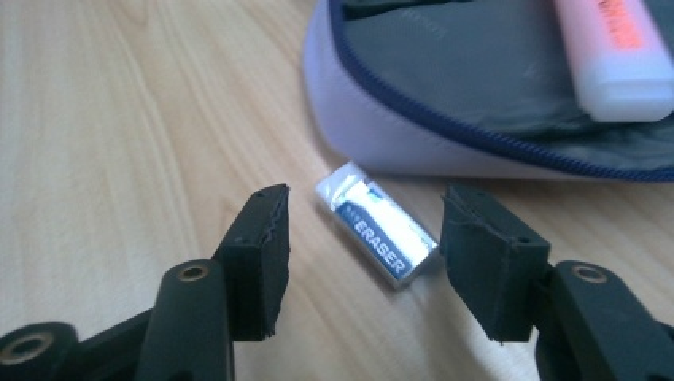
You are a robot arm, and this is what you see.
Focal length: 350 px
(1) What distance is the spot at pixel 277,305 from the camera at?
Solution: roughly 8.0 centimeters
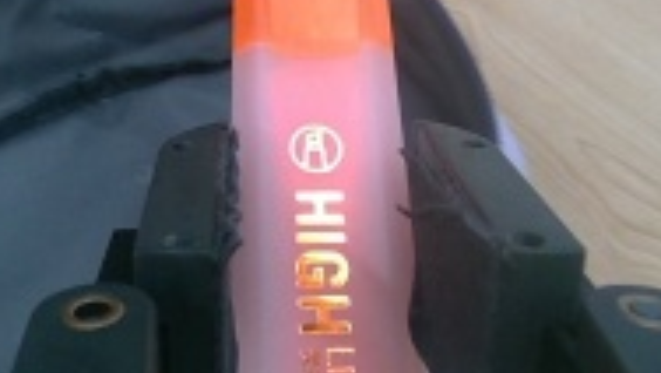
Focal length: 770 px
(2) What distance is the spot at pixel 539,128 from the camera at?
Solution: roughly 23.0 centimeters
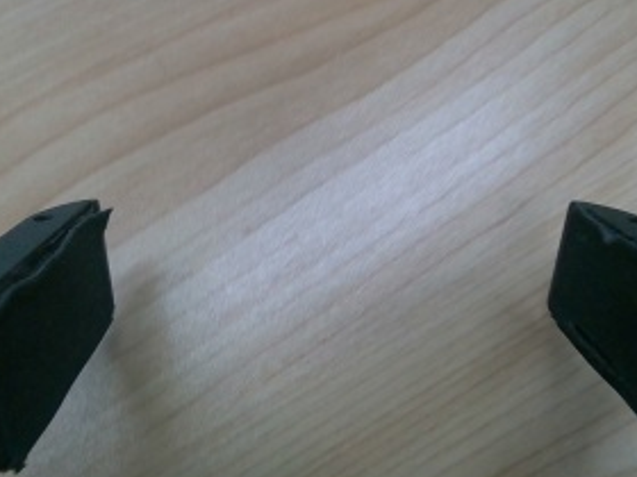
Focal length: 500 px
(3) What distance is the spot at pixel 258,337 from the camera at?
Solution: roughly 10.3 centimeters
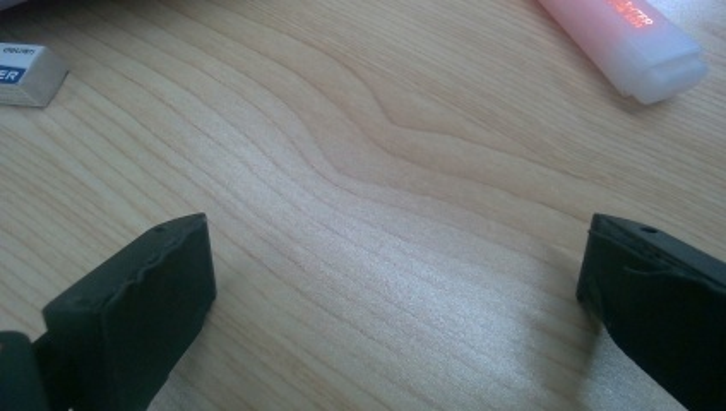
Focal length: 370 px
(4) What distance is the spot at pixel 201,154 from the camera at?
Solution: roughly 11.6 centimeters
